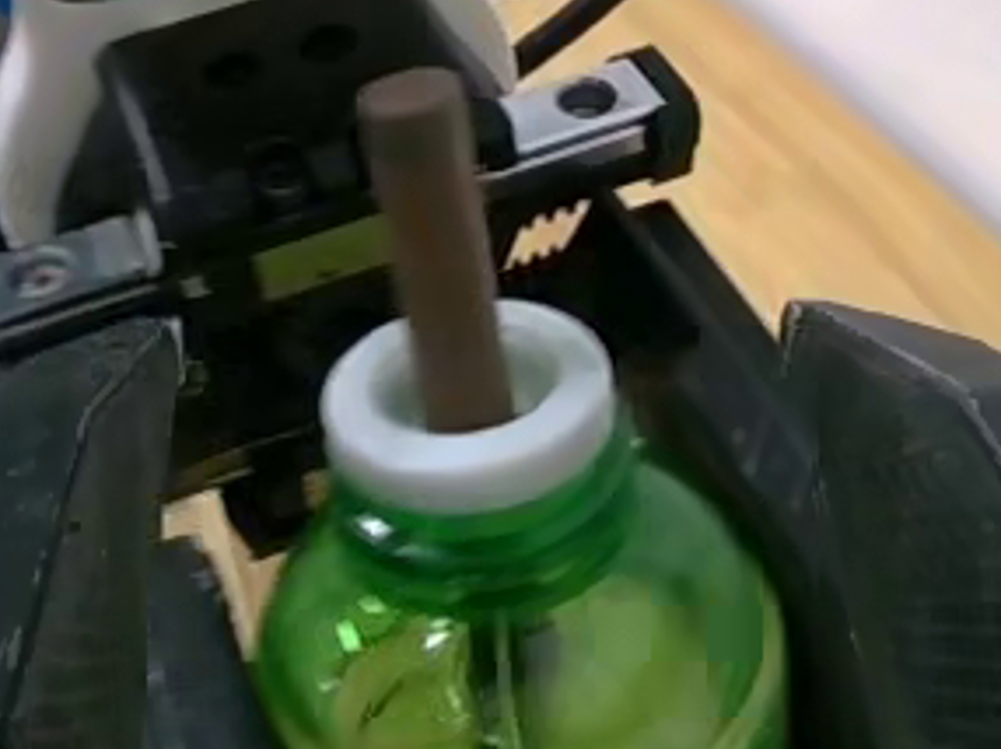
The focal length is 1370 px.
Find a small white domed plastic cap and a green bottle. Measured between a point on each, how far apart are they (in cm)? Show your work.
Small white domed plastic cap: pixel (498, 467), depth: about 10.3 cm
Green bottle: pixel (523, 642), depth: about 10.7 cm
Gap across the image: about 1.5 cm
Depth gap = 10.7 - 10.3 = 0.4 cm
Straight-line distance = sqrt(gap across the image^2 + depth gap^2) = sqrt(1.5^2 + 0.4^2) = 1.6 cm
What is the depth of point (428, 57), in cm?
13.9
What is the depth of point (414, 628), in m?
0.108
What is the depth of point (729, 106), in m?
0.492
